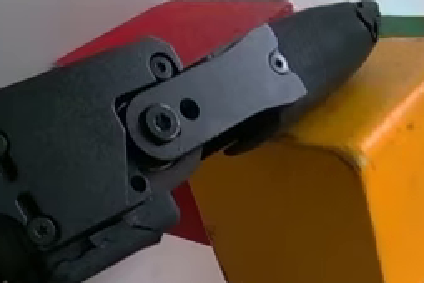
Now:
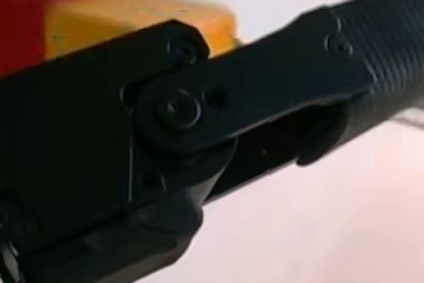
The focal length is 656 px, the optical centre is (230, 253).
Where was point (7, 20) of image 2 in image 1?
hidden
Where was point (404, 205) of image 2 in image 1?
out of view
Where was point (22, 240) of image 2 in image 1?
on the gripper
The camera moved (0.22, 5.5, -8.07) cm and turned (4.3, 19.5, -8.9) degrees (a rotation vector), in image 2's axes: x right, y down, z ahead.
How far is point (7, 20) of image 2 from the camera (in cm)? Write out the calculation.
Match in image 1: hidden, so can't triangulate
Estimated depth ≈ 21.9 cm
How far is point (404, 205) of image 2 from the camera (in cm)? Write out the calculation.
Match in image 1: out of view, so can't triangulate
Estimated depth ≈ 100.0 cm
